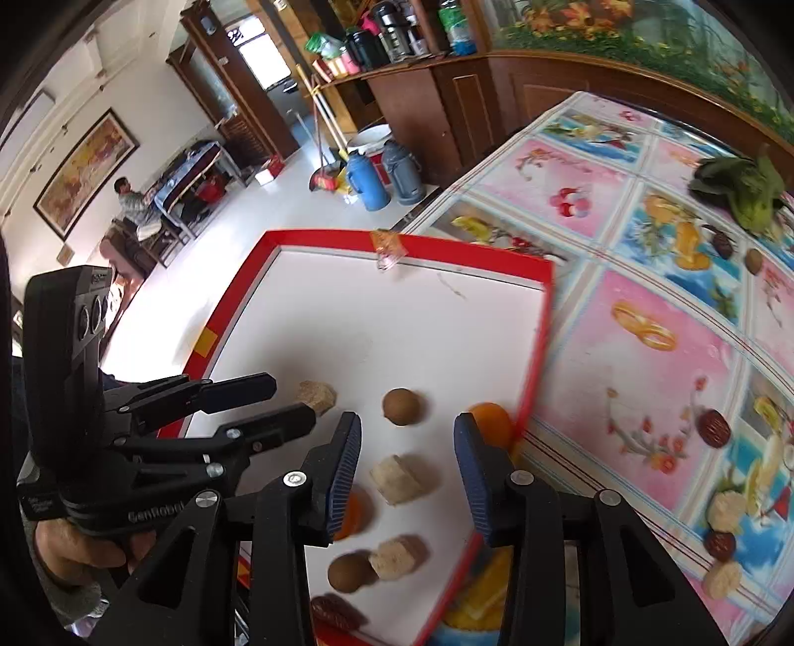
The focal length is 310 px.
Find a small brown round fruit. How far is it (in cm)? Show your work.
Location: (401, 402)
Edge pixels: (382, 408), (421, 405)
Size in pixels = √((421 - 382)² + (408 - 405)²) = 39 px
Actual size ≈ 2.2 cm
Distance = focal length × actual size / size in pixels = 310 × 2.2 / 39 = 17.5 cm
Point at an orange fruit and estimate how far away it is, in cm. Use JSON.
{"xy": [495, 425], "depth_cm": 13.7}
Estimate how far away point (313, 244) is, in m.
0.263
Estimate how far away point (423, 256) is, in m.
0.218
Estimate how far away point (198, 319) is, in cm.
184.0
